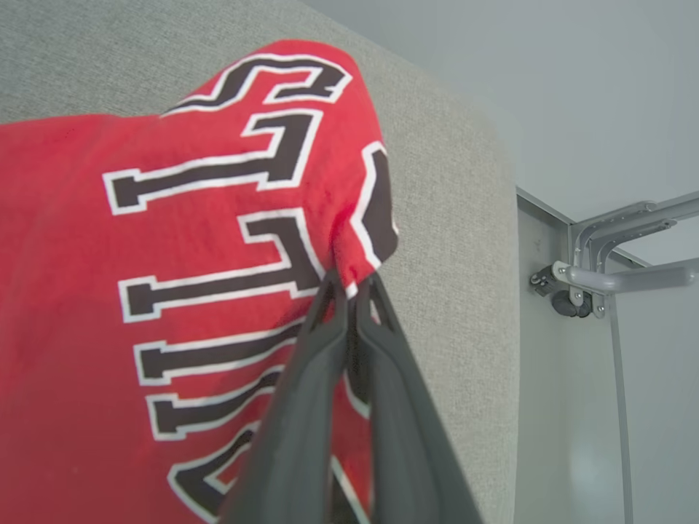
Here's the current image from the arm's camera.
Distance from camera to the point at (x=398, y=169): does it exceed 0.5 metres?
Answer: no
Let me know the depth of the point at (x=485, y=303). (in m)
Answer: 0.276 metres
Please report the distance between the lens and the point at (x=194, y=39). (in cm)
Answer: 21.4 centimetres
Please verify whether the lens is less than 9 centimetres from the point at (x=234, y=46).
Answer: no
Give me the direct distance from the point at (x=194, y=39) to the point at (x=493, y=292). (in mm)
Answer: 273 millimetres
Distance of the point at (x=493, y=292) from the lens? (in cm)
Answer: 28.3 centimetres
